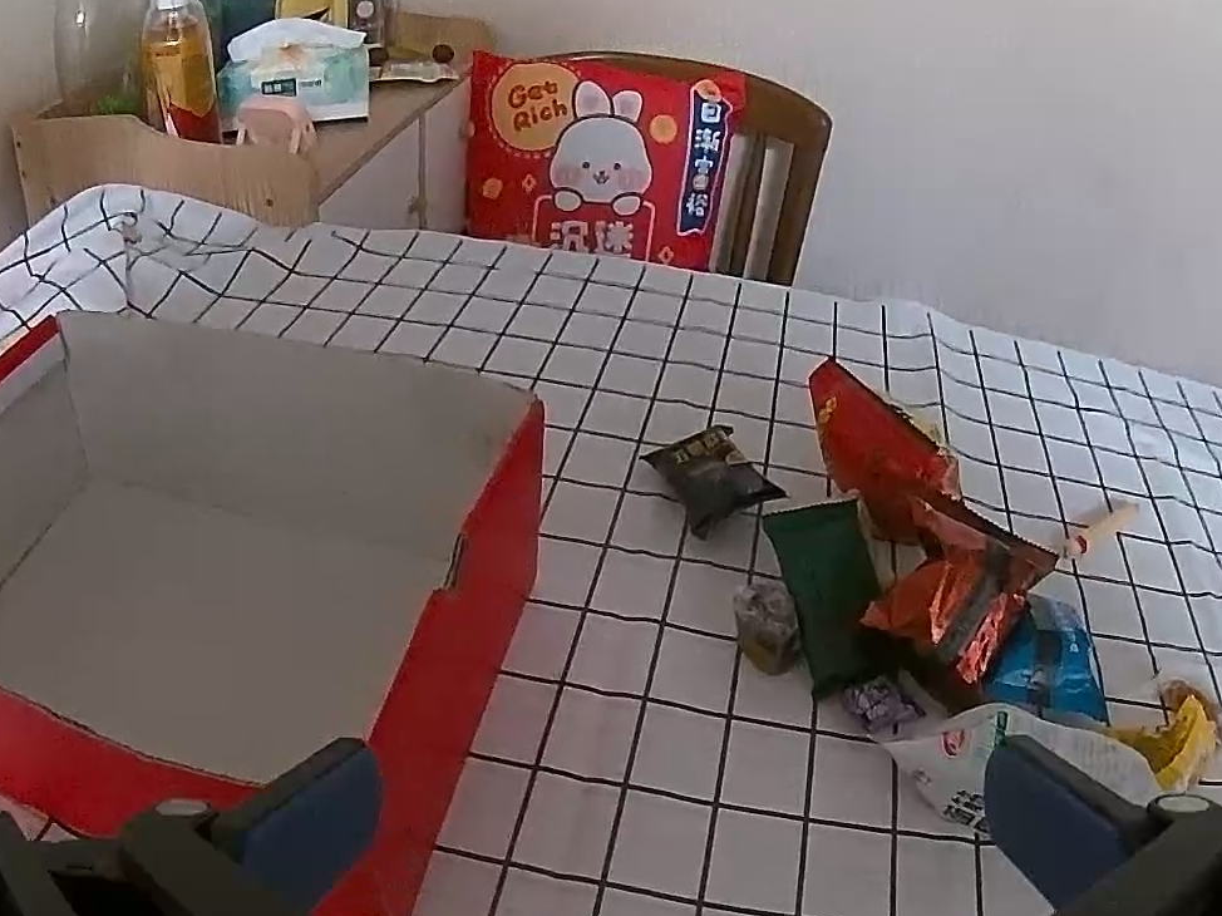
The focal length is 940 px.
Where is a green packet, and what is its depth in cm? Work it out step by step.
Pixel: (822, 550)
Edge pixels: (808, 506), (861, 681)
Apparent size = sqrt((861 - 808)^2 + (681 - 506)^2) = 183 px
True size: about 8.6 cm
Distance = focal length * true size / apparent size = 940 * 8.6 / 183 = 44.2 cm
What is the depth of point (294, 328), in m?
0.610
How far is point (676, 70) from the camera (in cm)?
114.3
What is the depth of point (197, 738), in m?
0.356
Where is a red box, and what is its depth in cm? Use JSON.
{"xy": [167, 561], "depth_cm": 42.5}
